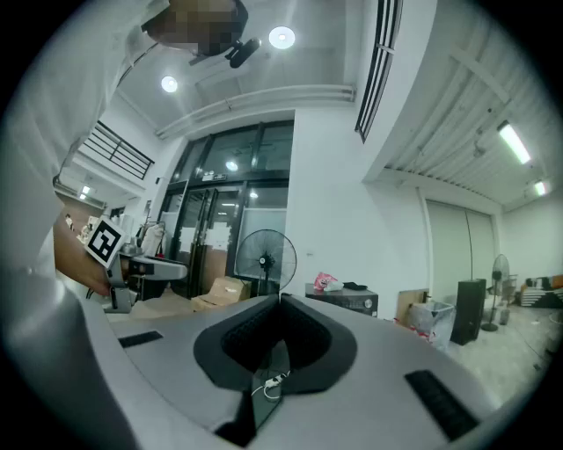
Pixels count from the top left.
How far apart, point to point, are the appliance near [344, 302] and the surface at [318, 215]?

~1.28 m.

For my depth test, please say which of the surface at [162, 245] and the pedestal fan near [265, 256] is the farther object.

The surface at [162, 245].

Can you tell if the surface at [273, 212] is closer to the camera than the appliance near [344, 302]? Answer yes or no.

No.

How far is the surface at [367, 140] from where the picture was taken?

~1.55 m.

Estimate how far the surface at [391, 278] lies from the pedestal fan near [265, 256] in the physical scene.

~1.81 m.

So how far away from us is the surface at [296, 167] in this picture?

~2.18 m.

